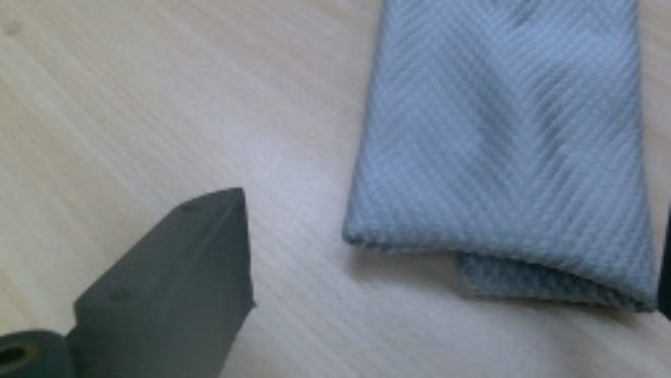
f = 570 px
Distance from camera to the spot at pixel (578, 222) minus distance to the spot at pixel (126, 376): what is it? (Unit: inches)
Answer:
2.2 in
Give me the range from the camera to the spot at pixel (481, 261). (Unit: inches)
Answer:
5.0 in
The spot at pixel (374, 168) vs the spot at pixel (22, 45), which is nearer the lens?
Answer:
the spot at pixel (374, 168)
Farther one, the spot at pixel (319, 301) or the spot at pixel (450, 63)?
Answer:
the spot at pixel (450, 63)
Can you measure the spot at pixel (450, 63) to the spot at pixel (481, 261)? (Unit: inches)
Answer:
2.3 in
